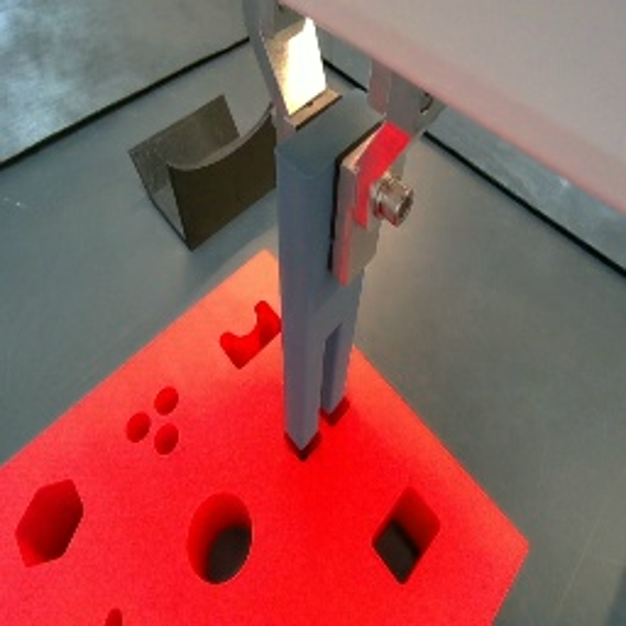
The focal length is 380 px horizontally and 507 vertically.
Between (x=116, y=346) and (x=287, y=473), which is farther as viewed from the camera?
(x=116, y=346)

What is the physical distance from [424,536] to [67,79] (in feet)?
1.718

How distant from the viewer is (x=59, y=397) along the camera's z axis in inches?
11.85

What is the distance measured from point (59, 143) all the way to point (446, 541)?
51.5cm

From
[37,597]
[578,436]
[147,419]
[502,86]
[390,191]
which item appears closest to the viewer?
[502,86]

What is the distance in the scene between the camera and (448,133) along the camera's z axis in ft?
1.449

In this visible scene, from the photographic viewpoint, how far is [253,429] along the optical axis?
23.5 cm

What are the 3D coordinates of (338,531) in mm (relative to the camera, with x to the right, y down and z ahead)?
(18, 88, 207)

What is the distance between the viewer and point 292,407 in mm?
201

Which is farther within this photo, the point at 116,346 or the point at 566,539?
the point at 116,346

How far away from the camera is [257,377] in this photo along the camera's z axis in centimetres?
25.1

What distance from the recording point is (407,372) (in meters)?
0.310

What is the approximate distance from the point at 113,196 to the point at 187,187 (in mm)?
129

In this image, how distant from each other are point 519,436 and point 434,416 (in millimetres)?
63

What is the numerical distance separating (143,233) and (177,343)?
16.3 centimetres

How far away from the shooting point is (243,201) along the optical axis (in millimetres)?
393

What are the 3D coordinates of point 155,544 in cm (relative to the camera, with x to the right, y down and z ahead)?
(-8.1, 9.2, 20.4)

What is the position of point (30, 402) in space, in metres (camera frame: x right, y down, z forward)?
(-0.217, 0.051, 0.299)

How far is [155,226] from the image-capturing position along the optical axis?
39.1 centimetres

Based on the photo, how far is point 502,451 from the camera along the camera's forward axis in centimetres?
27.9

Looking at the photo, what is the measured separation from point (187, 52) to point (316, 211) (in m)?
0.503

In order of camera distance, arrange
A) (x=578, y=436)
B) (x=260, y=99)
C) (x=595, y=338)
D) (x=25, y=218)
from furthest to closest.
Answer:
(x=260, y=99)
(x=25, y=218)
(x=595, y=338)
(x=578, y=436)
